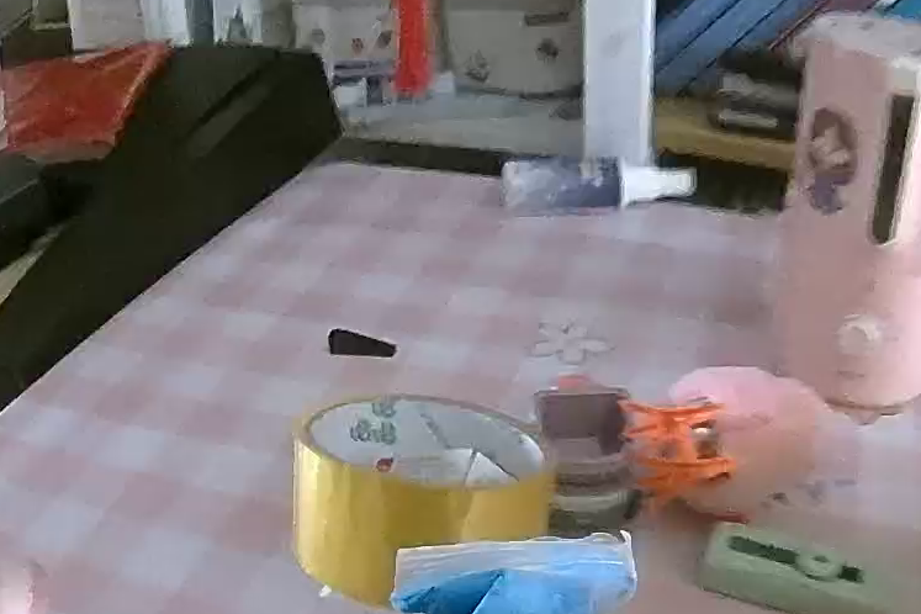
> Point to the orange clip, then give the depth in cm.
668,456, 31.2 centimetres
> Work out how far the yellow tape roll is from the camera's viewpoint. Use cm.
26.9 centimetres
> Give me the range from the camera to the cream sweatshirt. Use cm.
This photo doesn't show any cream sweatshirt.
